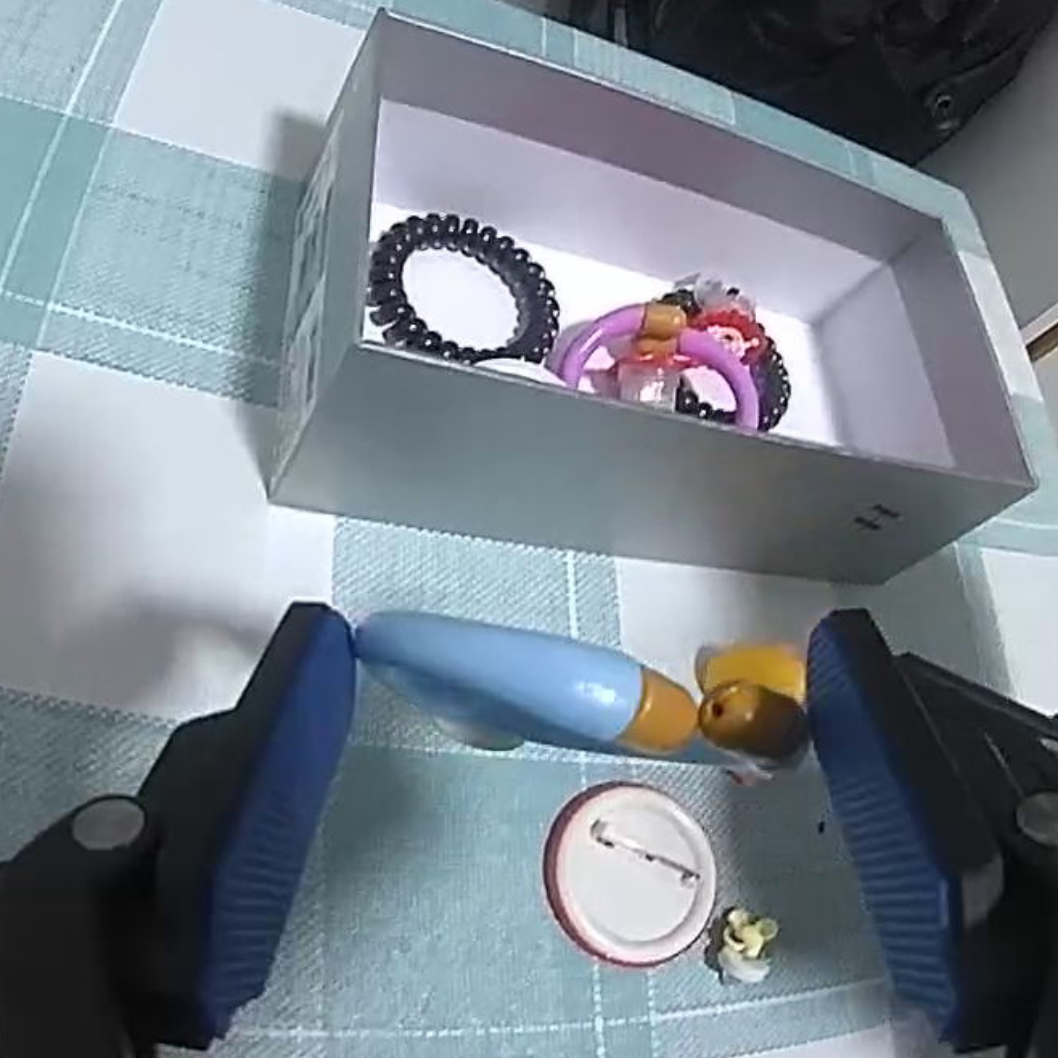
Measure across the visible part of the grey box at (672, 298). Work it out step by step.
True size ≈ 11.4 cm
Edges: (632, 555), (701, 119)
Size in the image = √((701 - 632)² + (555 - 119)²) = 441 px
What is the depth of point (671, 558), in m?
0.247
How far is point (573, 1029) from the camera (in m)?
0.173
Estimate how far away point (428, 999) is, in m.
0.164
